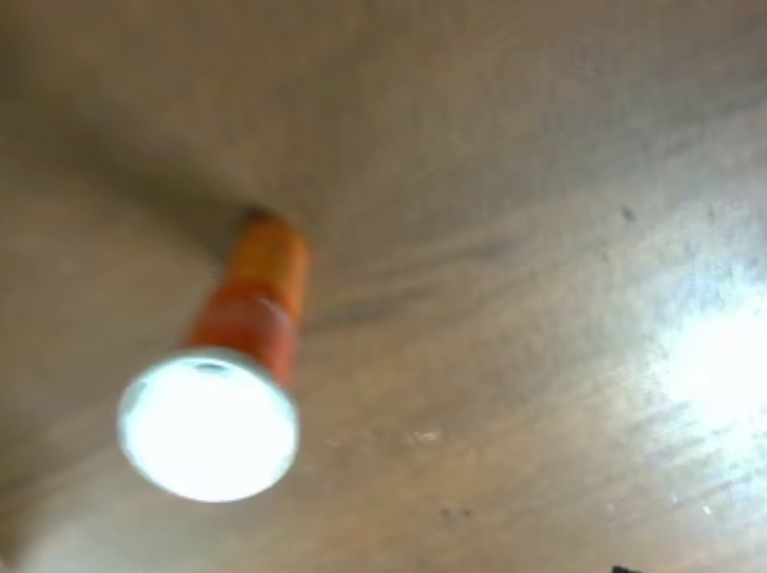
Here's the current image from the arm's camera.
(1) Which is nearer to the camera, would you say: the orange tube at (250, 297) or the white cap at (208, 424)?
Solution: The white cap.
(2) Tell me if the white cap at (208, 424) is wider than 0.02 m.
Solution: Yes.
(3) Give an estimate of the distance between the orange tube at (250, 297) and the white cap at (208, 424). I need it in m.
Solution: ~0.057 m.
